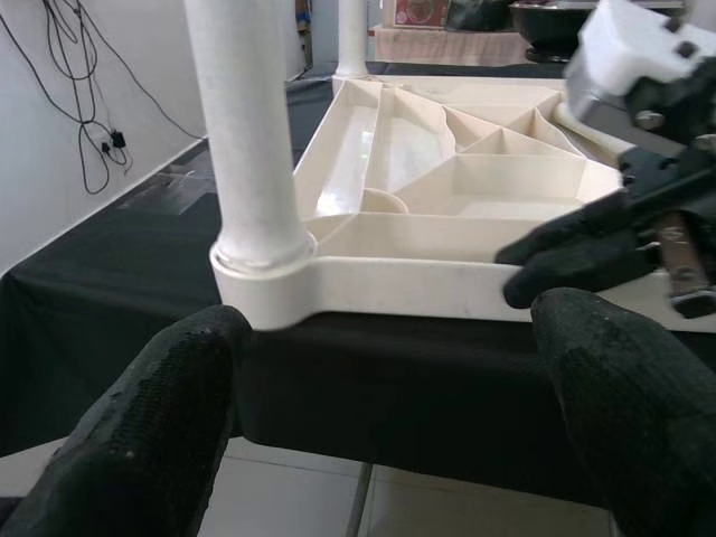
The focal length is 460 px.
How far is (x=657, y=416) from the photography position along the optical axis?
0.06 metres

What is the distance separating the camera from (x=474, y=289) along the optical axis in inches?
8.66

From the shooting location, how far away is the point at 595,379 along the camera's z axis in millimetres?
72

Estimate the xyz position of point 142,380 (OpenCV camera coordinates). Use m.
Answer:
(-0.032, 0.017, 0.068)

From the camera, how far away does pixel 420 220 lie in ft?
0.87

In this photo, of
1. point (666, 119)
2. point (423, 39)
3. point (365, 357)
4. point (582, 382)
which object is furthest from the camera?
point (423, 39)

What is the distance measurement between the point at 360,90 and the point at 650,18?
1.363 feet

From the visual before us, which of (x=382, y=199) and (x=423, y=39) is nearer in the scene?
(x=382, y=199)

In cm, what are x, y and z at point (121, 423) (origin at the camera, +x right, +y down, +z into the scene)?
(-3.2, 2.1, 6.2)

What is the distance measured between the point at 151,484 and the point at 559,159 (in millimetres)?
349

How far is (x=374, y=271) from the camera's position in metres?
0.22

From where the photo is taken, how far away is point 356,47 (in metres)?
0.56

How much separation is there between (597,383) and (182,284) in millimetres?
214

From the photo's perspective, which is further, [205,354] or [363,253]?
[363,253]

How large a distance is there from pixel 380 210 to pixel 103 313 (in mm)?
173

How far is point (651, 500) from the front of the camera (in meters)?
0.06

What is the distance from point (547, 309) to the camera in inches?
3.59

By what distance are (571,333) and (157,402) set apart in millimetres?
69

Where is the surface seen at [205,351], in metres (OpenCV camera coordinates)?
(-0.026, 0.014, 0.079)

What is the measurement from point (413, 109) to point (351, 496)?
2.317ft

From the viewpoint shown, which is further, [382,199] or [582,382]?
[382,199]

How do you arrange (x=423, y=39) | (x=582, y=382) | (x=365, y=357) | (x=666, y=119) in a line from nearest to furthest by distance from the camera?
(x=582, y=382), (x=666, y=119), (x=365, y=357), (x=423, y=39)

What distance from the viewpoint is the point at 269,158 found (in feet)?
0.64
